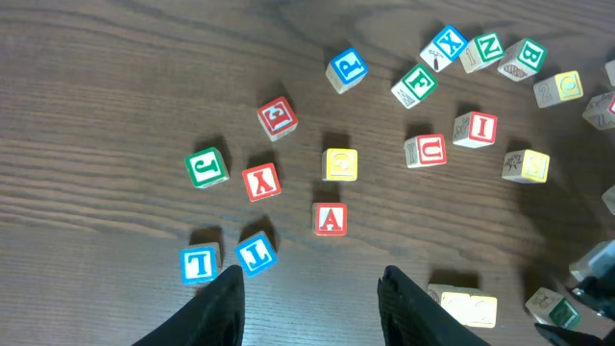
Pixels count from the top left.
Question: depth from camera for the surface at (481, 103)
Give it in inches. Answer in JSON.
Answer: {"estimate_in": 14.1}

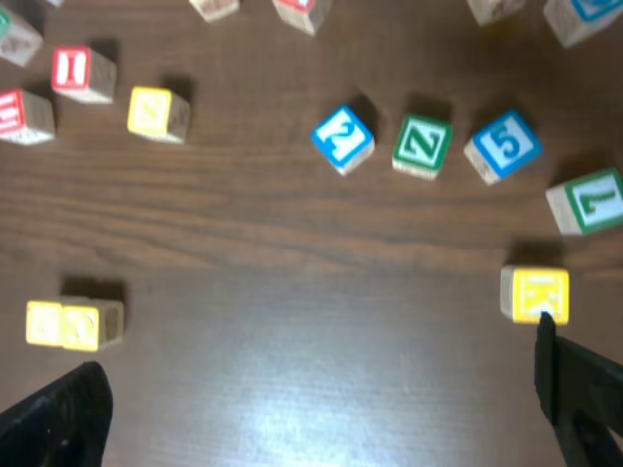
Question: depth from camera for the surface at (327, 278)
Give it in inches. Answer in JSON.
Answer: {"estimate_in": 11.7}

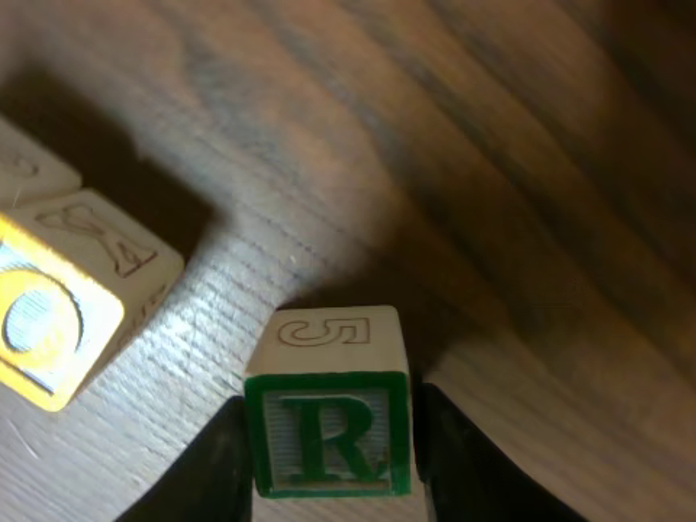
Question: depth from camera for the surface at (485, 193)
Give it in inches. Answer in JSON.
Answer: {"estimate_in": 4.1}

